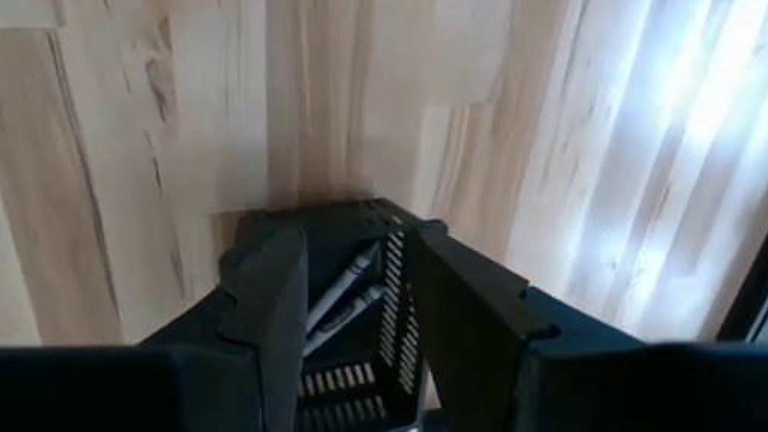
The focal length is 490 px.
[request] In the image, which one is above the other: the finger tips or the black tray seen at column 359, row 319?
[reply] the finger tips
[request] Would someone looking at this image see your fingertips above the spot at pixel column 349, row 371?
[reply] yes
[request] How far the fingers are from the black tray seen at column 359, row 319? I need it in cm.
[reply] 23.1
